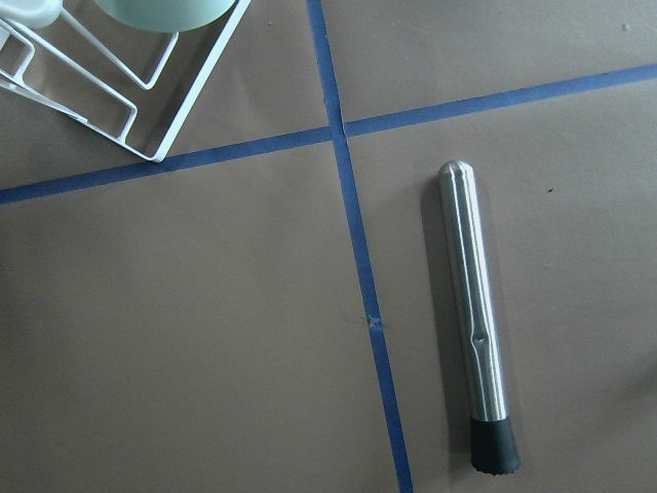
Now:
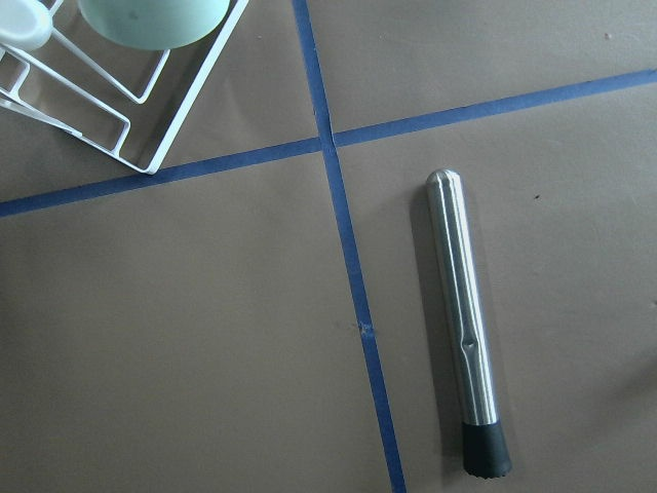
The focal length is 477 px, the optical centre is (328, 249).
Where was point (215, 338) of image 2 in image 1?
[220, 330]
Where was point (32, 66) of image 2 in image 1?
[38, 48]
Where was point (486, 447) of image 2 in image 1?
[494, 443]
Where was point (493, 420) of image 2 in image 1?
[502, 416]
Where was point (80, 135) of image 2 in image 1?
[85, 120]
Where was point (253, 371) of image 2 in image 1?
[259, 364]
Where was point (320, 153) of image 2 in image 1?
[330, 143]
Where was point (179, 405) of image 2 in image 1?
[183, 397]
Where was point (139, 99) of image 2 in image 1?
[146, 84]
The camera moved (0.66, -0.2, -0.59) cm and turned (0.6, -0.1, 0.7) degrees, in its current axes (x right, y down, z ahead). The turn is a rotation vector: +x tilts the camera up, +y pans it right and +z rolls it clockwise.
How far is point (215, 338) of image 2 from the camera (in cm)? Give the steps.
Match in image 1: (220, 330)
Lens distortion: small
With the camera's turn undone = (220, 330) rotated by (-0.6, 0.1, -0.7) degrees = (222, 336)
Parallax in x = 222 - 215 = 7 px, too small to triangulate
Estimated depth ≈ 33.7 cm
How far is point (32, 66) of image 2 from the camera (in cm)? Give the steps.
Match in image 1: (38, 48)
Lens distortion: small
With the camera's turn undone = (38, 48) rotated by (-0.6, 0.1, -0.7) degrees = (38, 58)
Parallax in y = 58 - 66 = -8 px, too small to triangulate
Estimated depth ≈ 32.6 cm
